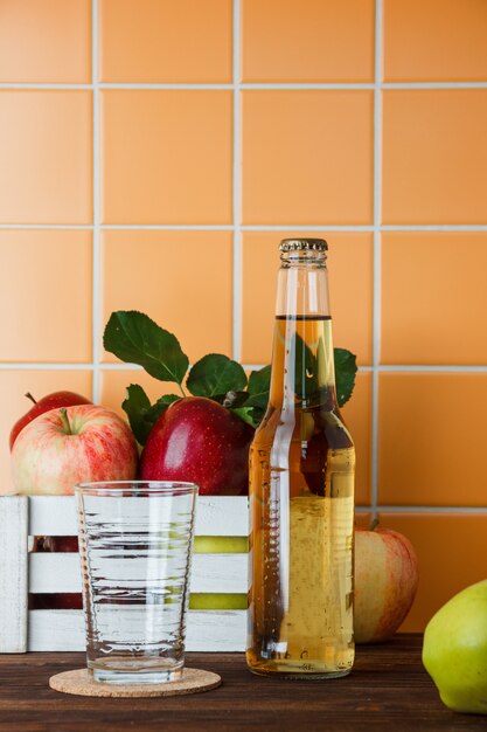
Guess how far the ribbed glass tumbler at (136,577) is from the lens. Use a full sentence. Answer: The range from the camera to the ribbed glass tumbler at (136,577) is 92.8 centimeters.
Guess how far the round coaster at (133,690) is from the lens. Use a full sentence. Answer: The range from the camera to the round coaster at (133,690) is 92.1 centimeters.
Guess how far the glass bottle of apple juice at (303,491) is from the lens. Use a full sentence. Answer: The range from the camera to the glass bottle of apple juice at (303,491) is 97.7 centimeters.
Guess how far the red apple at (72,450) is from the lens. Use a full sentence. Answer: The range from the camera to the red apple at (72,450) is 105.5 centimeters.
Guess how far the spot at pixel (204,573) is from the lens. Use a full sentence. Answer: The range from the camera to the spot at pixel (204,573) is 104.3 centimeters.
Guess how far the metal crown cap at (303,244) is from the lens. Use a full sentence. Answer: The range from the camera to the metal crown cap at (303,244) is 97.9 centimeters.
